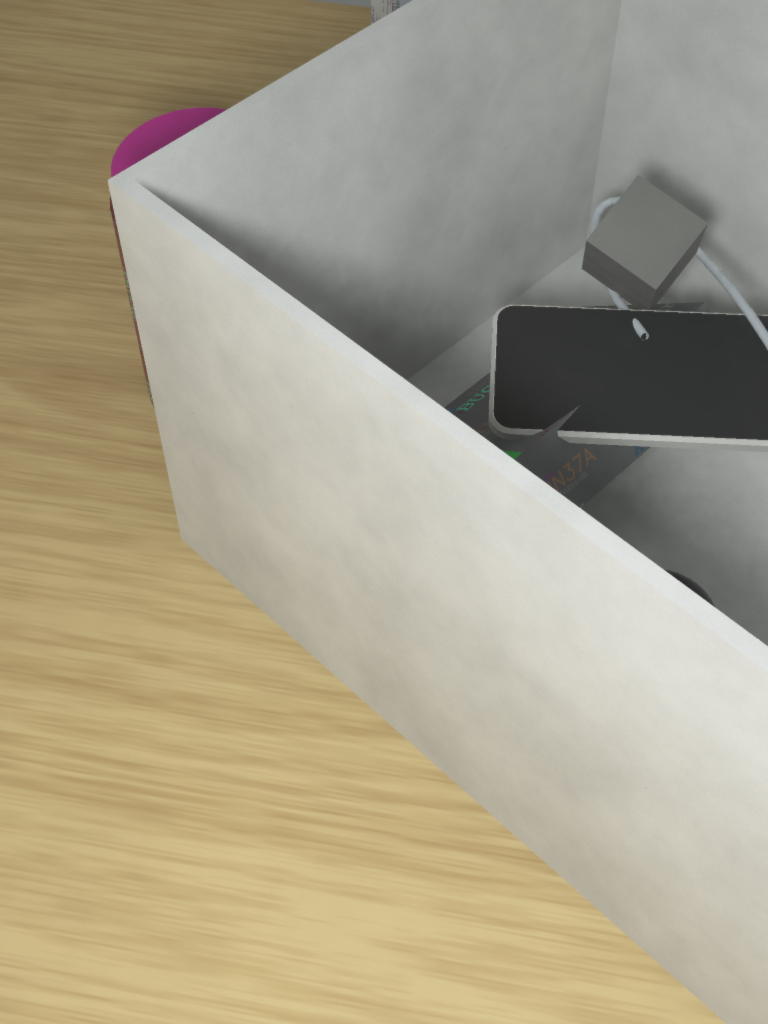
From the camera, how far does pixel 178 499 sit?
64.9 centimetres

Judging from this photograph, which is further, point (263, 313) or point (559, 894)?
point (559, 894)

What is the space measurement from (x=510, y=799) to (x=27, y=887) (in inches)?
7.90

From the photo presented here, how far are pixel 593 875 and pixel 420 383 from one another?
287mm

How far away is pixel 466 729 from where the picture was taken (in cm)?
55.8

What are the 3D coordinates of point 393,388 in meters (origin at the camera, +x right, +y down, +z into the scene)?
(0.003, -0.039, 0.442)

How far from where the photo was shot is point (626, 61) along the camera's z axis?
69.3 cm

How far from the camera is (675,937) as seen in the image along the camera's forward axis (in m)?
0.527

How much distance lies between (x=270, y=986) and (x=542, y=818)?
0.125m

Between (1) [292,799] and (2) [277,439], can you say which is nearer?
(2) [277,439]

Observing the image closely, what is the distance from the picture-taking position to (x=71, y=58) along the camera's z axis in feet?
2.988

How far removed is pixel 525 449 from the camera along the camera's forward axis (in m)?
0.597

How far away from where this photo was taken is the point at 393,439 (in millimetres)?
459

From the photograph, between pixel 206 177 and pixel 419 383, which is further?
pixel 419 383

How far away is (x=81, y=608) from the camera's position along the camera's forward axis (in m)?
0.655

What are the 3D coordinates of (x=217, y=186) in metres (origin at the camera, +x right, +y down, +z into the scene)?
(-0.064, -0.125, 0.538)

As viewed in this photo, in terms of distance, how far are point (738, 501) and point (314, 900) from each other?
0.285 m

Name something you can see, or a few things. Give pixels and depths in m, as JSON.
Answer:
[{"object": "block", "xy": [643, 244], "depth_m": 0.615}]
